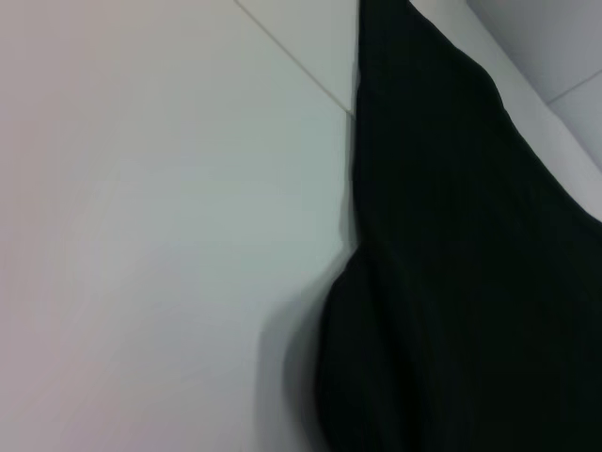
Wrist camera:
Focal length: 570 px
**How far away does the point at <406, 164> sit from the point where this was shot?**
15.2 inches

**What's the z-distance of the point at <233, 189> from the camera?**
9.4 inches

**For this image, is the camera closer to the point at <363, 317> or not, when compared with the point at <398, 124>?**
yes

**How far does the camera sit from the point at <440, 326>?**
12.1 inches

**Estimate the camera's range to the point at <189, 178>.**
8.7 inches

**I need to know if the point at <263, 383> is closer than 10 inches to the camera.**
yes

